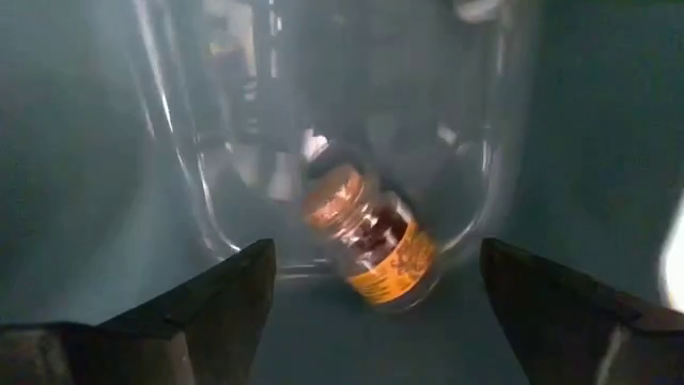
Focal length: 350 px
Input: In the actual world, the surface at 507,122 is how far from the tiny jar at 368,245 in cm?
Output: 8.5 cm
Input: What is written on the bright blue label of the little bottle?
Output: The label is orange, not blue.
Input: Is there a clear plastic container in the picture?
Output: Yes, there is.
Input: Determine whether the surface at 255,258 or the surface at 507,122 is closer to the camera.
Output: the surface at 255,258
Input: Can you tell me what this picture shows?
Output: A small bottle with an orange label lies at the edge of a clear plastic container on a dark surface, with two dark gripper fingers reaching in from below.
